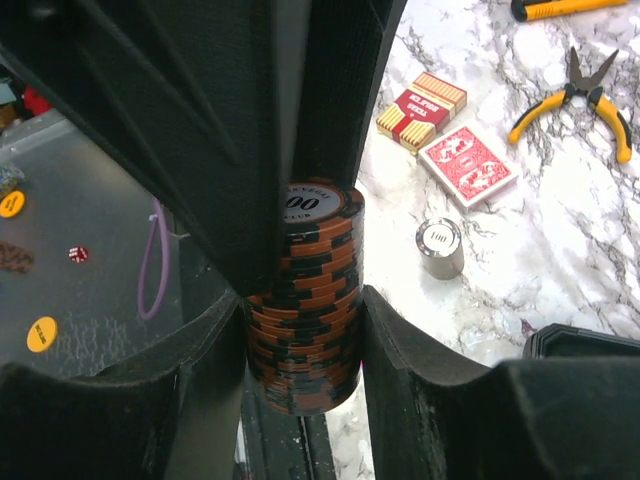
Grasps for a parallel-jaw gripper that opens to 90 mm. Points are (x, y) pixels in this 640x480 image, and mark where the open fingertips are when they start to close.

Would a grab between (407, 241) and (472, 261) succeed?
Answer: Yes

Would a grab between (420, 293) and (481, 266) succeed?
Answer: No

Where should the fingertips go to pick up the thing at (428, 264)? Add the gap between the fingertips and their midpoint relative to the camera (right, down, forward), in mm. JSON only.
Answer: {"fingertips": [[407, 252], [472, 247]], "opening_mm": 61, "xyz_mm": [112, 7, 380]}

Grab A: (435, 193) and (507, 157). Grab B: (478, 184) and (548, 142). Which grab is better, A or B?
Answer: A

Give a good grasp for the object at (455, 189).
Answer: [[432, 190], [499, 148]]

